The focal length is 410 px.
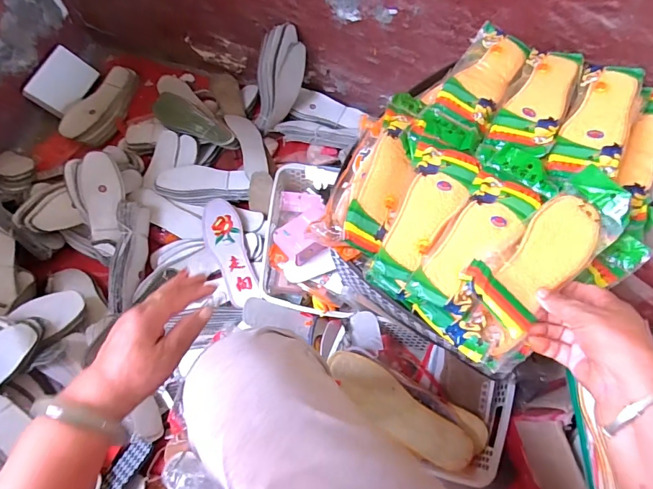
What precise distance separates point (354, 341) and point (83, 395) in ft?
1.55

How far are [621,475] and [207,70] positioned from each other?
1.13 m

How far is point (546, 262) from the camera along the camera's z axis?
16.59 inches

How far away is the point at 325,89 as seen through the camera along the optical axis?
988 mm

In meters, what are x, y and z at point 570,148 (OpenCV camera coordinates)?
(0.290, -0.114, 0.488)

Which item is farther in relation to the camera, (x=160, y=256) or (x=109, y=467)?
(x=160, y=256)

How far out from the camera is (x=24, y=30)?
0.94 metres

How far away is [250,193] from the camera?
87.3cm

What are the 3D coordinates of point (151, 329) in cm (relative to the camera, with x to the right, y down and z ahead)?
(-14.4, 7.0, 33.7)

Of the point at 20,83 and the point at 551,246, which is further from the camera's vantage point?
the point at 20,83

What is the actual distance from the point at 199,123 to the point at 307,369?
2.372 ft

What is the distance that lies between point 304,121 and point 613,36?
60.5 cm

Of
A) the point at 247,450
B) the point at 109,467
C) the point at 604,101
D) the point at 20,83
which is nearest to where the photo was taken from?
the point at 247,450

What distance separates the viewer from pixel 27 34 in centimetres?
94.5

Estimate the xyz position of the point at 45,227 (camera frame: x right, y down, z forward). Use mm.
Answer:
(-552, -33, 806)

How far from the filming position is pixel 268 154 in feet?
3.01

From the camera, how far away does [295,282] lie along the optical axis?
742mm

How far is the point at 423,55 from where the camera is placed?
82.2 cm

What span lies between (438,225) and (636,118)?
0.962ft

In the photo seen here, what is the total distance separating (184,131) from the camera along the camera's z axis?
0.93 m

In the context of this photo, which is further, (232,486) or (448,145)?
(448,145)

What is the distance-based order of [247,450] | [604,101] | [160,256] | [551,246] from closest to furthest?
[247,450] < [551,246] < [604,101] < [160,256]

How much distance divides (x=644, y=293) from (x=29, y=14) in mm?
1337
